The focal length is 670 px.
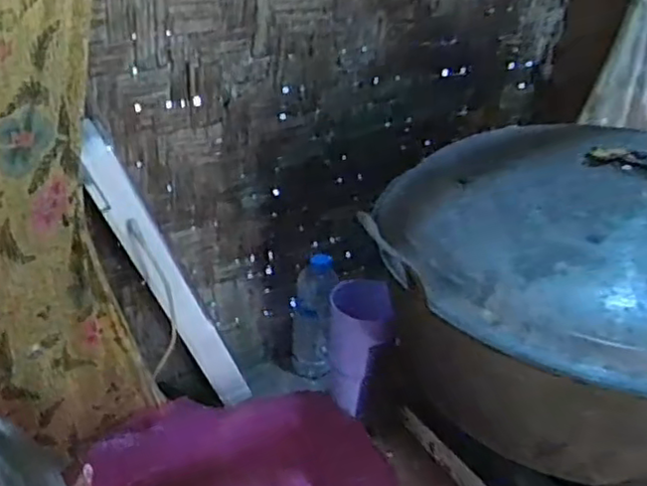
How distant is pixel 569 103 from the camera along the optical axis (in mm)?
1152

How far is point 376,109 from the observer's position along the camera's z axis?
1032mm

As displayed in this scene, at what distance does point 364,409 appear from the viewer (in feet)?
2.940

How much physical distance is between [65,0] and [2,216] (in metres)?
0.216

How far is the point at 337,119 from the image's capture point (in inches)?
39.26

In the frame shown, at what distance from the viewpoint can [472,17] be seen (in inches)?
40.86

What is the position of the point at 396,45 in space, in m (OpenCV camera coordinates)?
(0.091, -0.269, 0.978)

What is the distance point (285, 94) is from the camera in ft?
3.012

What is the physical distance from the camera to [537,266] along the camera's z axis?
58.3 centimetres

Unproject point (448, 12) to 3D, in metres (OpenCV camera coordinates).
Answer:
(0.165, -0.317, 1.006)

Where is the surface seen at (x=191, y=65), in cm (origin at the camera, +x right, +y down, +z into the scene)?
(-16.4, -21.1, 81.1)

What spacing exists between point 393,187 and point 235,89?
25.3 cm

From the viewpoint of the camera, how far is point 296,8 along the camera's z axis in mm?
865

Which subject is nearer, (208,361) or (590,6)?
(208,361)

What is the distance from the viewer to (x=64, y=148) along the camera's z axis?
26.12 inches

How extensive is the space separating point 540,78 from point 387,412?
61.5cm

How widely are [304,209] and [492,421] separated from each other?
477 mm

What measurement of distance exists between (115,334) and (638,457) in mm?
589

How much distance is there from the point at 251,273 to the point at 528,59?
546mm

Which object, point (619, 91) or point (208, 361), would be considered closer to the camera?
point (208, 361)

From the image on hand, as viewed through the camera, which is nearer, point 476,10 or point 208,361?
point 208,361
